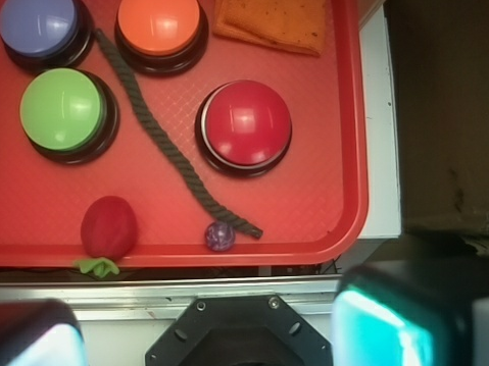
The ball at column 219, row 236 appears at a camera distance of 0.284m.
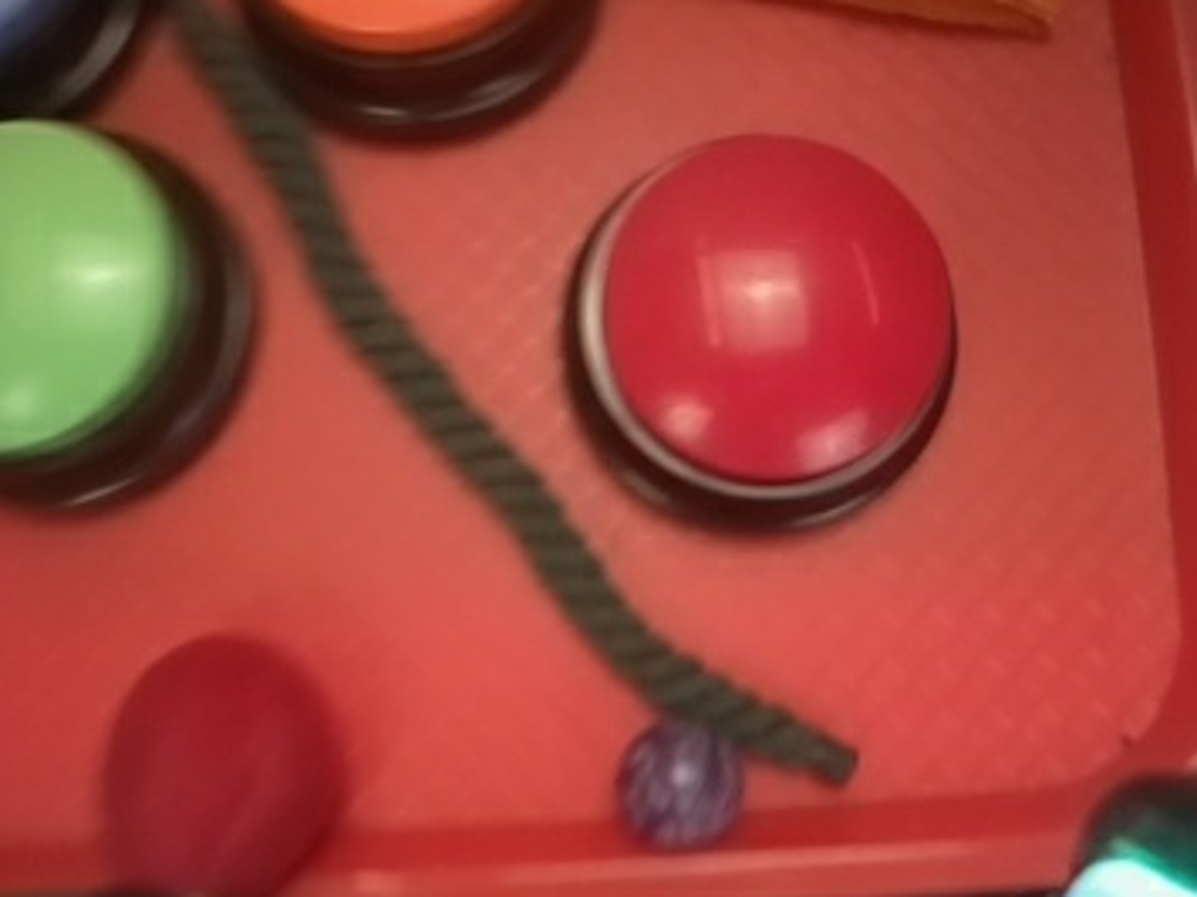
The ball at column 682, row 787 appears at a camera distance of 0.223m.
